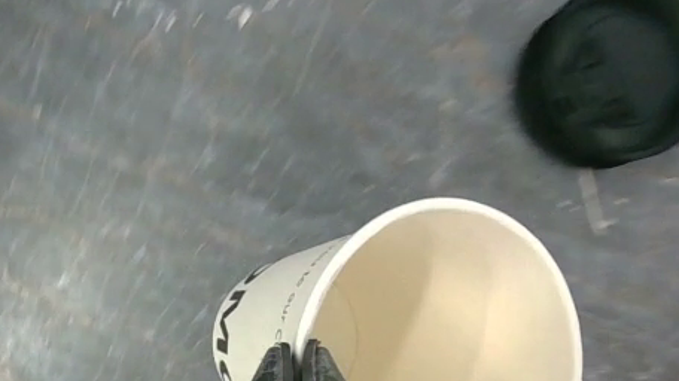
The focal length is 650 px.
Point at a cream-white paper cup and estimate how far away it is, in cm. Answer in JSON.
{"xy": [429, 296], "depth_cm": 19.9}
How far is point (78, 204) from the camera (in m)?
0.353
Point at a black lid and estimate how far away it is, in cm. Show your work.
Pixel: (614, 78)
Opposite edges: (558, 12), (673, 145)
Span in the image = sqrt((673 - 558)**2 + (145 - 12)**2) = 176 px
Physical span ~ 9.2 cm
Depth = focal length * physical span / span in the image = 650 * 9.2 / 176 = 34.0 cm
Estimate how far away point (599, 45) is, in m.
0.340
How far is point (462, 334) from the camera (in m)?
0.198
